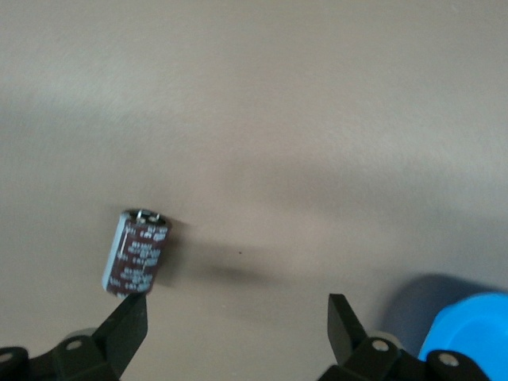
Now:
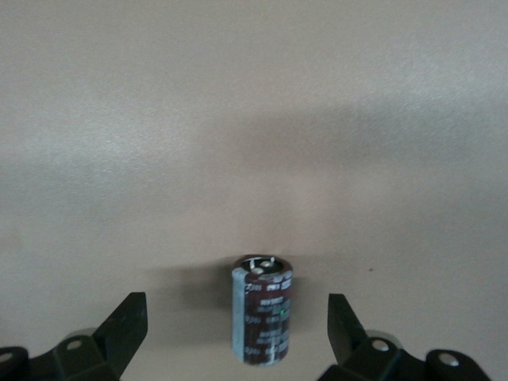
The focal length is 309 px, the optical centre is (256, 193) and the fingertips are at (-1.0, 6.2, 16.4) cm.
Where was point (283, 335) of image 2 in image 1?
[145, 277]
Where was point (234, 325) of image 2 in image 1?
[108, 258]
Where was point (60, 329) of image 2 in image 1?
out of view
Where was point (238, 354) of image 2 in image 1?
[104, 282]
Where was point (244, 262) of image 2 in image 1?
[134, 211]
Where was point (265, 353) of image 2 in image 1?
[125, 287]
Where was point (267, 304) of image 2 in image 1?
[137, 247]
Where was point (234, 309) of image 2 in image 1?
[112, 245]
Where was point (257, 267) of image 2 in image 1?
[142, 217]
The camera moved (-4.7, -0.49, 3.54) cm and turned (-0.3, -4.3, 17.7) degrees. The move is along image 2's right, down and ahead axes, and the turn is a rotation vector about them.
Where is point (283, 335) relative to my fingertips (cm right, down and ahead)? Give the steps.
Match in image 1: (145, 277)
Lens distortion: small
With the camera's turn undone = (145, 277) rotated by (0.3, 4.3, -17.7) degrees = (200, 299)
Disparity in x = 200 - 283 = -83 px
Pixels from centre = 200 - 256 = -56 px
Depth = (focal length · move right - pixels from centre · move ahead) / disparity = (309 · (-4.7) - (-56) · 3.54) / (-83) = (-1452.3 - (-198.24)) / (-83) = -1254.06 / (-83) = 15.1 cm
Right of the camera = (x - centre x) · depth / focal length = (283 - 256) · 15.1 / 309 = 1.3 cm
Down from the camera = (y - centre y) · depth / focal length = (335 - 193) · 15.1 / 309 = 6.9 cm
Offset = (right, down, depth) - fingertips = (1.3, 6.9, 15.1) - (-1.0, 6.2, 16.4) = (2.3, 0.7, -1.3) cm
Is that point where the fingertips would close? maybe
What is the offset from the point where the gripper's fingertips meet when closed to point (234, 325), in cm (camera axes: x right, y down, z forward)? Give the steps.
Match in image 1: (108, 258)
Lens distortion: small
With the camera's turn undone = (108, 258) rotated by (0.3, 4.3, -17.7) degrees = (161, 292)
Disparity in x = 161 - 234 = -73 px
Pixels from centre = 161 - 256 = -95 px
Depth = (focal length · move right - pixels from centre · move ahead) / disparity = (309 · (-4.7) - (-95) · 3.54) / (-73) = (-1452.3 - (-336.3)) / (-73) = -1116 / (-73) = 15.3 cm
Right of the camera = (x - centre x) · depth / focal length = (234 - 256) · 15.3 / 309 = -1.1 cm
Down from the camera = (y - centre y) · depth / focal length = (325 - 193) · 15.3 / 309 = 6.5 cm
Offset = (right, down, depth) - fingertips = (-1.1, 6.5, 15.3) - (-1.0, 6.2, 16.4) = (-0.1, 0.3, -1.1) cm
Is that point where the fingertips would close? yes
